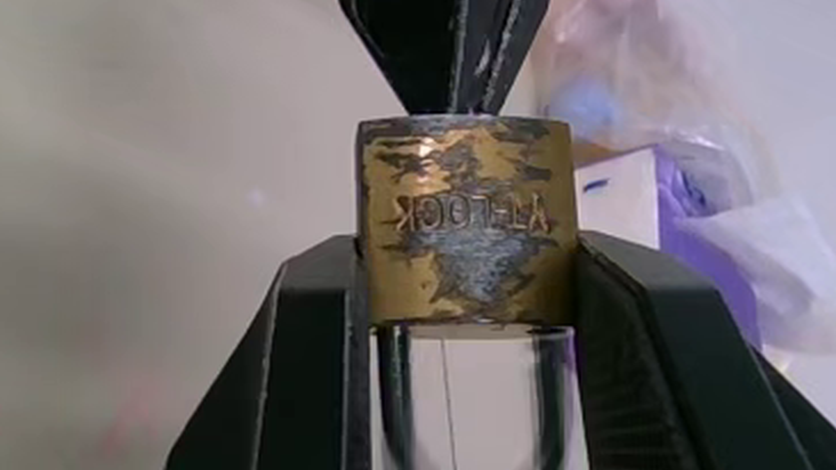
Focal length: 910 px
I'm curious how wide the brass padlock is. -> 2 centimeters.
